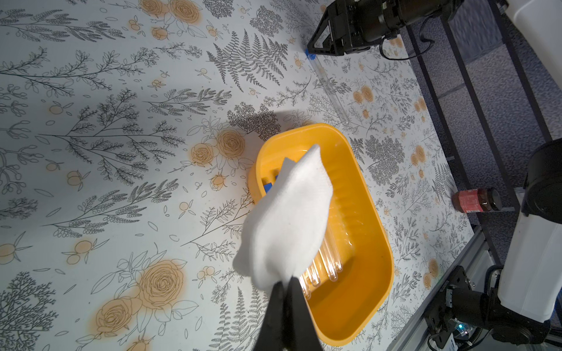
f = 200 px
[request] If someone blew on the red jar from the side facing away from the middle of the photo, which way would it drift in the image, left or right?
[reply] Left
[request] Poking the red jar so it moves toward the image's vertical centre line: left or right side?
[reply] Right
